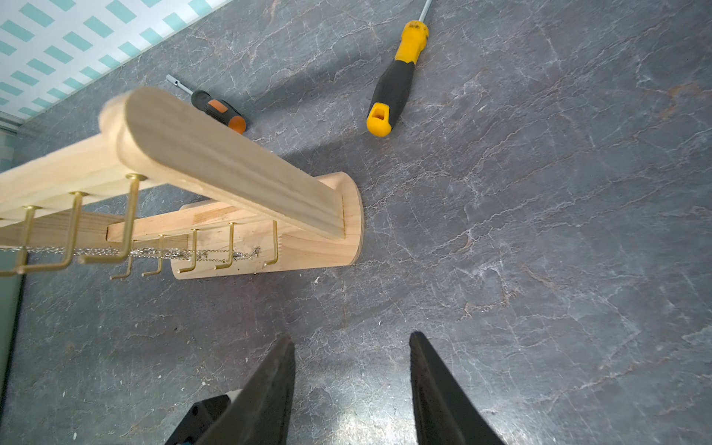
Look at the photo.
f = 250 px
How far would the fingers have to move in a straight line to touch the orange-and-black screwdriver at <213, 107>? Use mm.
My estimate: 327 millimeters.
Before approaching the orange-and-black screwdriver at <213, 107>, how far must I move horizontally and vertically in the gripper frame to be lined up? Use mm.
Go 173 millimeters to the left and 61 millimeters up.
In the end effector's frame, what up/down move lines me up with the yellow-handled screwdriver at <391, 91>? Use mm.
The gripper's vertical error to the yellow-handled screwdriver at <391, 91>, expressed in its own frame, is 80 millimeters up.
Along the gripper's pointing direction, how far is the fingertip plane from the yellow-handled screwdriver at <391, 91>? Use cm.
About 20.0 centimeters.
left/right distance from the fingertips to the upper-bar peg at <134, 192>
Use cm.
About 9.0 centimeters to the left, I think.
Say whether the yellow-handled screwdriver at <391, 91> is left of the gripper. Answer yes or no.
No
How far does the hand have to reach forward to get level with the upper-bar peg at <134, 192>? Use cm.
Roughly 3.3 centimeters ahead of the tips.
